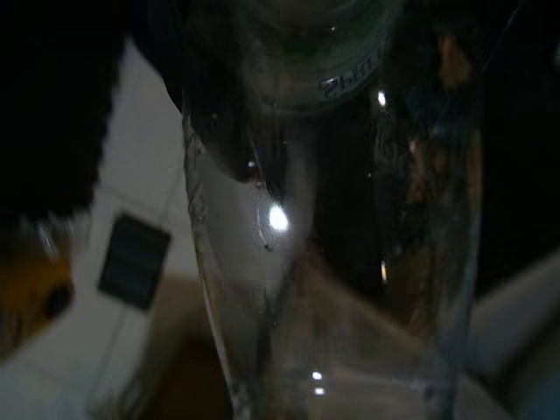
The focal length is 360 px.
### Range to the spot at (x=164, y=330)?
about 86.4 centimetres

